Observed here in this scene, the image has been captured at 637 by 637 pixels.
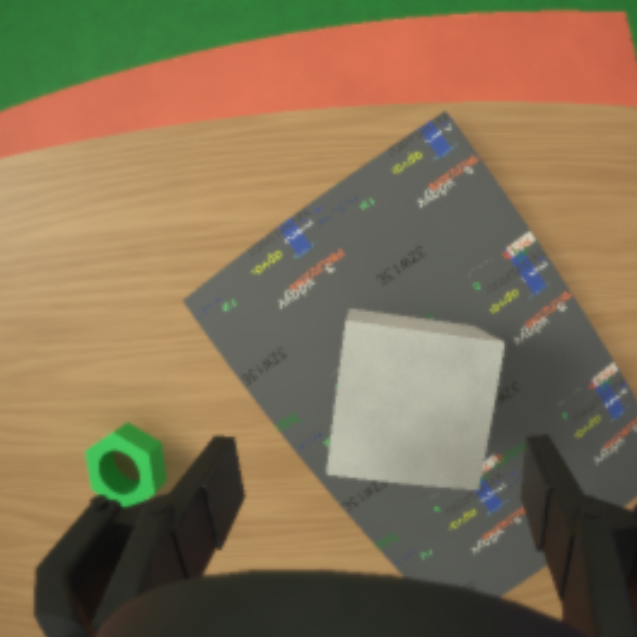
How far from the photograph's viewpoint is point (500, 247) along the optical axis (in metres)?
0.255

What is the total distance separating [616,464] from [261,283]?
0.699 ft

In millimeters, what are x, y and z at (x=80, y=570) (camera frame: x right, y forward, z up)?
(-50, 97, -51)

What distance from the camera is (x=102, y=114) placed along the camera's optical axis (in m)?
0.274

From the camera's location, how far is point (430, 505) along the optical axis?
0.884 ft

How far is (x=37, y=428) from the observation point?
29.4 centimetres

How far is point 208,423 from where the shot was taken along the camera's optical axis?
11.18 inches

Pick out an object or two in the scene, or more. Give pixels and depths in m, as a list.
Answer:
- book (435, 266): 0.258 m
- block (413, 401): 0.203 m
- nut (114, 476): 0.283 m

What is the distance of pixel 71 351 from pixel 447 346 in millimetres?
207

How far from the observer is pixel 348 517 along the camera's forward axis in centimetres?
28.3

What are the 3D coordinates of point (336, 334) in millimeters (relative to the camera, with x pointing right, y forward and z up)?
(9, 265, -8)

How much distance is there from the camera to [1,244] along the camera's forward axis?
0.285 m

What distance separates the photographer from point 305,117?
0.265 meters
